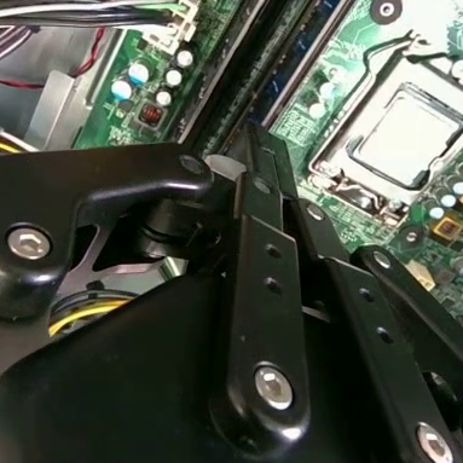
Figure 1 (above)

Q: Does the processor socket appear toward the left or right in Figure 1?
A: Right.
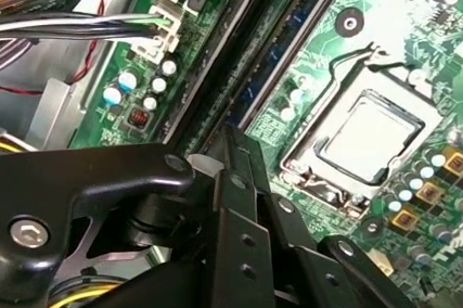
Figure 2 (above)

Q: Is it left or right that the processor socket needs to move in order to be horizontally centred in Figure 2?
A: Left.
